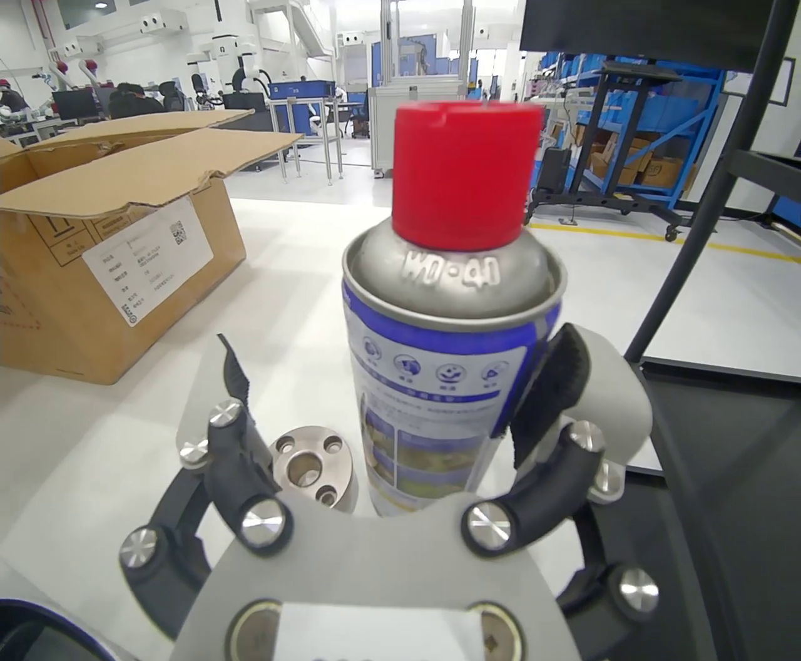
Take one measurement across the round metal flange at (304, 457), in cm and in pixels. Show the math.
True span ≈ 5.5 cm
Edge pixels: (271, 444), (356, 479)
Span in the image = √((356 − 271)² + (479 − 444)²) = 92 px
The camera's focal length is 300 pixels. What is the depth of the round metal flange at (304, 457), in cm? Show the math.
Depth = focal length × true span / span in the image = 300 × 5.5 / 92 = 17.9 cm
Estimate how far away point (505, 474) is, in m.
0.186
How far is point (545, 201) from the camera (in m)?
2.217
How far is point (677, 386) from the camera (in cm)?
48.8
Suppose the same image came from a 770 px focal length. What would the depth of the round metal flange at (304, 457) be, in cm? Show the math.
Depth = focal length × true span / span in the image = 770 × 5.5 / 92 = 46.0 cm
